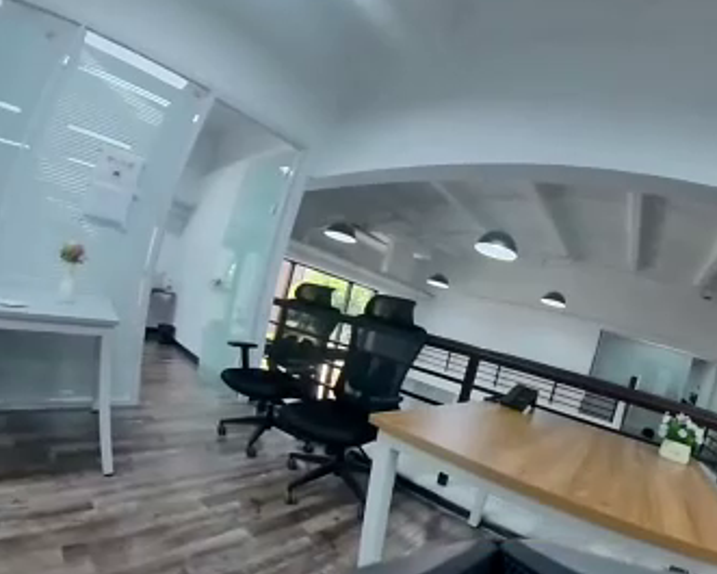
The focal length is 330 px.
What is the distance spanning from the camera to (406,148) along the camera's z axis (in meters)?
2.877

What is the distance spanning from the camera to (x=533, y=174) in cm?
205.6

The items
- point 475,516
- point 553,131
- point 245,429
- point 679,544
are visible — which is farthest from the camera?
point 245,429

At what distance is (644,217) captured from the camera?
416.2cm

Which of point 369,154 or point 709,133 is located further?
point 369,154

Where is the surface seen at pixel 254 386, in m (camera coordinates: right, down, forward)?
(-0.756, 0.662, 2.352)

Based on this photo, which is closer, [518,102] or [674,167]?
[674,167]

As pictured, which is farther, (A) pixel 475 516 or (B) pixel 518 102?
(B) pixel 518 102

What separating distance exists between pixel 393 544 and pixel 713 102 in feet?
10.730

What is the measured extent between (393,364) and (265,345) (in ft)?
6.107

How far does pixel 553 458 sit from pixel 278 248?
3260 millimetres

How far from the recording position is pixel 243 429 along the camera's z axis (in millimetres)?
2700

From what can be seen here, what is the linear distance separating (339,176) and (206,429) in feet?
8.383

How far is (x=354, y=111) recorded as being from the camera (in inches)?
145.55

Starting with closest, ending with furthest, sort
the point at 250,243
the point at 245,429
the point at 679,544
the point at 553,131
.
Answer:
the point at 679,544
the point at 553,131
the point at 245,429
the point at 250,243

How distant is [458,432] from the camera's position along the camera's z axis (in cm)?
89.5

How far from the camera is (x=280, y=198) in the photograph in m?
3.610

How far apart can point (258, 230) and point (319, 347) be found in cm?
168.1

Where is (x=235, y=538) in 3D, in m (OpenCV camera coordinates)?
(-0.673, 1.093, 1.319)

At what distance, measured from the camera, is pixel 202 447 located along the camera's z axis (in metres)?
2.246

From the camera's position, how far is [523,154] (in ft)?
6.708

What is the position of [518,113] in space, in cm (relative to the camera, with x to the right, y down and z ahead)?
(105.1, -134.1, 219.1)

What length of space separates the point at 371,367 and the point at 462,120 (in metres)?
2.044
